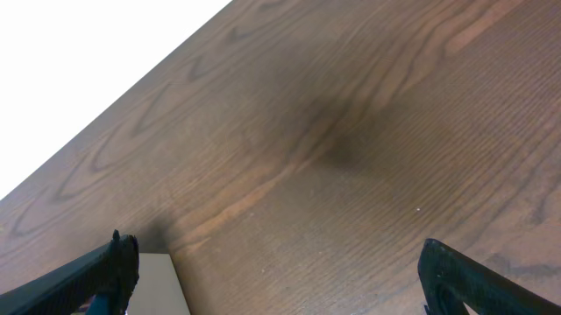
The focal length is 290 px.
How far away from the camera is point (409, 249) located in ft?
0.910

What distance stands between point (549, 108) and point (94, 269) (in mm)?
378

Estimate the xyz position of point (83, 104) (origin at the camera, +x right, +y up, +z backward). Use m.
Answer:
(-0.353, 0.094, -0.512)

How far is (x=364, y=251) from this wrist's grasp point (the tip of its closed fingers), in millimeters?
225

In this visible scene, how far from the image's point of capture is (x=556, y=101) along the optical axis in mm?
273

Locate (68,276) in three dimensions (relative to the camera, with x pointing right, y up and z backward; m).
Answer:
(-0.051, -0.030, -0.069)

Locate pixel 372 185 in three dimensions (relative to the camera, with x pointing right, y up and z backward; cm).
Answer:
(10.4, -3.2, -31.1)

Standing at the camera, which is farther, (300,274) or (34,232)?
(34,232)

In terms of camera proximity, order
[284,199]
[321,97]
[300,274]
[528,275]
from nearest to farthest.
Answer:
[528,275], [300,274], [284,199], [321,97]

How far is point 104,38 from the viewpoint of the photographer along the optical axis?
1.467ft

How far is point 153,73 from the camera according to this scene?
52.3 cm

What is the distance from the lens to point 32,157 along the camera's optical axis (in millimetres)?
540

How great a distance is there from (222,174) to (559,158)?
0.360 meters

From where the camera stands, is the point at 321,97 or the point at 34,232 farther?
the point at 34,232

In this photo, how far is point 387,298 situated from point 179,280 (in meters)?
0.248

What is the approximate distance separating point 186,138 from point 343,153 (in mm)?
242

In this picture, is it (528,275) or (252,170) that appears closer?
(528,275)

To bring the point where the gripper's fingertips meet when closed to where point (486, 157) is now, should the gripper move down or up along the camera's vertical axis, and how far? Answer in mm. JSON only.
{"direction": "up", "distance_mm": 33}

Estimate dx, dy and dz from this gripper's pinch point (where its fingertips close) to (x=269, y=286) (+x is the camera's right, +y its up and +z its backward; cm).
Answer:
(-0.9, -11.1, -22.1)

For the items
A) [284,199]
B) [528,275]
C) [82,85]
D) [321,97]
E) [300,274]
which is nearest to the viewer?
[528,275]

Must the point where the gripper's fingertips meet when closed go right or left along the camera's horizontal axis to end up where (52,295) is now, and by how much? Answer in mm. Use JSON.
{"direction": "left", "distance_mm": 50}

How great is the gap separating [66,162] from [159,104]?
0.227 meters

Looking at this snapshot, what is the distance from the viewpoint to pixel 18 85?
437 millimetres

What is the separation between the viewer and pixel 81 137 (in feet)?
1.775

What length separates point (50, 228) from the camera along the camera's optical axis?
48.6 centimetres

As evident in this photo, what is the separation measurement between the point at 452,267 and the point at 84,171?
1.899ft

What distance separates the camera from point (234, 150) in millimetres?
396
